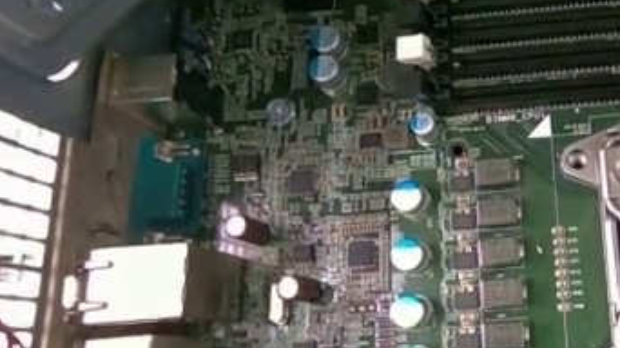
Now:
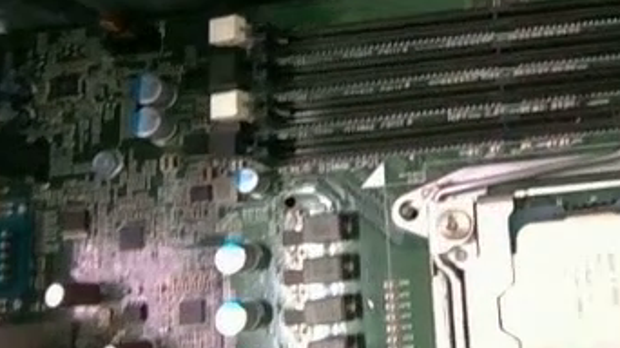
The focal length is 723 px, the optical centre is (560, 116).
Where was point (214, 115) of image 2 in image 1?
[401, 56]
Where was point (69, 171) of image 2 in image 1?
[242, 117]
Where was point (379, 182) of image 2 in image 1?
[546, 132]
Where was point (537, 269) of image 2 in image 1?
out of view
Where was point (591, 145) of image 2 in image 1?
out of view
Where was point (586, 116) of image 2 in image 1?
out of view
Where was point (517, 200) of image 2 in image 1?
out of view
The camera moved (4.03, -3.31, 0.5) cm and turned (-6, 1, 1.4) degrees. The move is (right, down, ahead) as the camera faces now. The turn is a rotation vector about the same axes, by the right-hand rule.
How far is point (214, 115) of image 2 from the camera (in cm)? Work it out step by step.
In image 1: (401, 56)
Lens distortion: small
Corrected for the turn = (401, 56) rotated by (6, -1, -1.4) degrees = (383, -17)
Disparity in x = 383 − 214 = 169 px
Pixels from centre = 383 − 560 = -177 px
Depth = (focal length × move right − pixels from centre × move ahead) ÷ disparity = (723 × 4.03 − (-177) × 0.5) ÷ 169 = (2913.69 − (-88.5)) ÷ 169 = 3002.19 ÷ 169 = 17.8 cm
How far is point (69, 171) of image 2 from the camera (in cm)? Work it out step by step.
In image 1: (242, 117)
Lens distortion: too large to triangulate
Depth ≈ 19.4 cm
